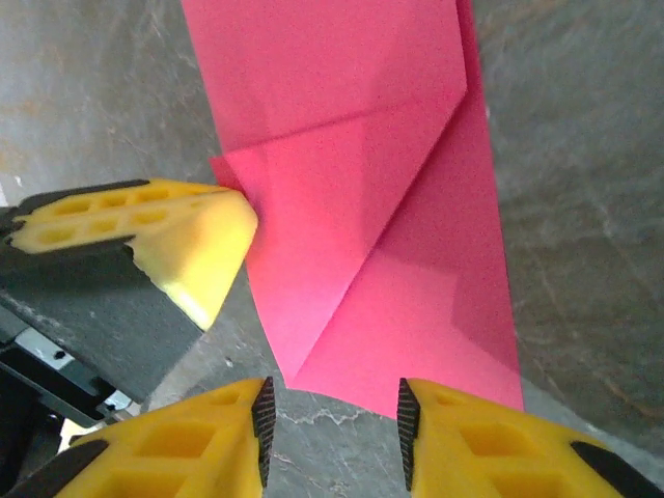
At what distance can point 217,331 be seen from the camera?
8.02 inches

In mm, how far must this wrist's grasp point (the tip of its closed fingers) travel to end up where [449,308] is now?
36

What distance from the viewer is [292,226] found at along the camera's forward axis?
132 millimetres

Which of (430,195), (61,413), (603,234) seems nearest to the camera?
(603,234)

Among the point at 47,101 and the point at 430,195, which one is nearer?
the point at 430,195

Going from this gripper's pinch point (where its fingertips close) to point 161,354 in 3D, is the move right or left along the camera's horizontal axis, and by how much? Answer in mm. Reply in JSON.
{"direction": "left", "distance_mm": 52}

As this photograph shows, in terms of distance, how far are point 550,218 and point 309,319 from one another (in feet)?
0.285

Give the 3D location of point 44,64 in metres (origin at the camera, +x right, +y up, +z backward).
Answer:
(-0.193, 0.119, -0.265)

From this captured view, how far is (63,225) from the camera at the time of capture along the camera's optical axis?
0.114 metres

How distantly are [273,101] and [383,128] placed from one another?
0.043 metres

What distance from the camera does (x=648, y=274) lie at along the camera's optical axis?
7.2cm

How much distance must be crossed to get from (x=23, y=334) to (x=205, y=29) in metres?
0.110

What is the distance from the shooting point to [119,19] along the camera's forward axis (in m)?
0.177

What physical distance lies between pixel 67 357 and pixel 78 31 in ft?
0.599

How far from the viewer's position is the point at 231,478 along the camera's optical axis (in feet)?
0.204

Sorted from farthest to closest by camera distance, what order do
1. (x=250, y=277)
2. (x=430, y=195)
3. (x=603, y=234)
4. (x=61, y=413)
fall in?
(x=250, y=277), (x=61, y=413), (x=430, y=195), (x=603, y=234)

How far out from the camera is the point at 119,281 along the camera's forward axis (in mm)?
104

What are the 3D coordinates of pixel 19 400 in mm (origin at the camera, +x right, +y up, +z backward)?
(-89, -44, -113)

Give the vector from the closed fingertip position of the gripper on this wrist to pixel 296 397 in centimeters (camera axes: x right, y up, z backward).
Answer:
(-1.7, -2.9, -7.7)

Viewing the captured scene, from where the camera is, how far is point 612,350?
80 millimetres

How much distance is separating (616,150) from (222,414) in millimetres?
84

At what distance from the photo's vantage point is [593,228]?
7.6 centimetres

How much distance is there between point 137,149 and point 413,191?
163 mm

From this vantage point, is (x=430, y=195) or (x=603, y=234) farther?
(x=430, y=195)

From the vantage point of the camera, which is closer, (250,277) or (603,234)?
(603,234)

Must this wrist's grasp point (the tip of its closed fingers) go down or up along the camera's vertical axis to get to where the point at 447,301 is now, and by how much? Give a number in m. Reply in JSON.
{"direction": "up", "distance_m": 0.021}

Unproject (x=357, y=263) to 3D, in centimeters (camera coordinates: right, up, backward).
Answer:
(0.6, -0.5, -11.8)
